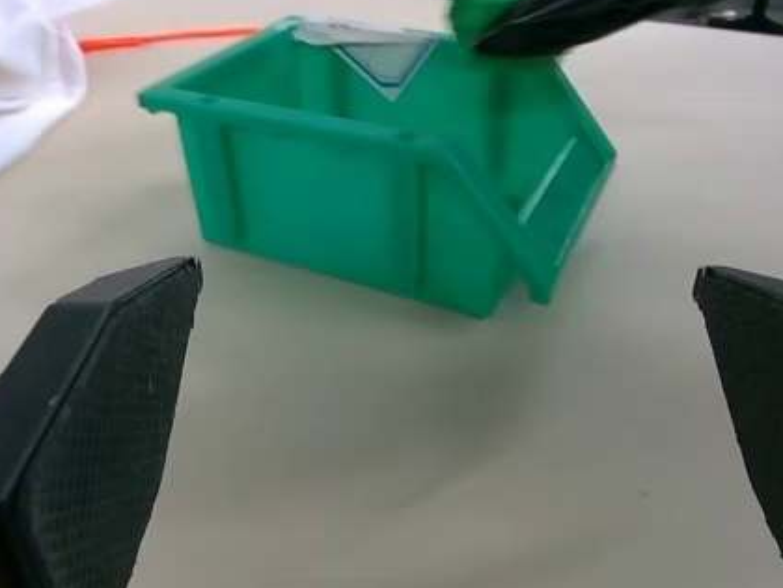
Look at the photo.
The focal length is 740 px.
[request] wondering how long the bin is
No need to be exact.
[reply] 19 centimeters
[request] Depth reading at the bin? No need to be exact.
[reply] 26 centimeters
